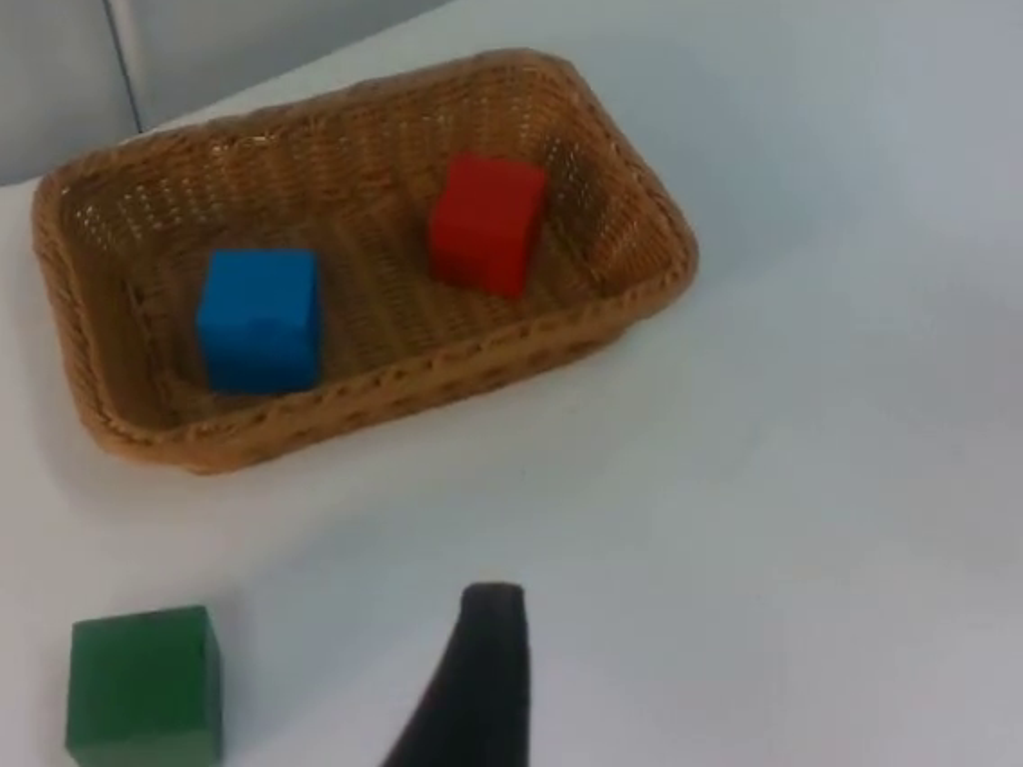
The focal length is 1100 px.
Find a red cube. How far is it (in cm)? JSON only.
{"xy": [488, 225], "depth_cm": 53.8}
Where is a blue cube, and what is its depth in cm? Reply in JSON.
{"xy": [258, 319], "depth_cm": 49.8}
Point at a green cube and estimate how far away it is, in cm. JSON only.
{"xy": [144, 685], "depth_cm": 40.7}
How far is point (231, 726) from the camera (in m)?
0.448
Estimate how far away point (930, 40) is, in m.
0.739
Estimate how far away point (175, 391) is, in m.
0.536
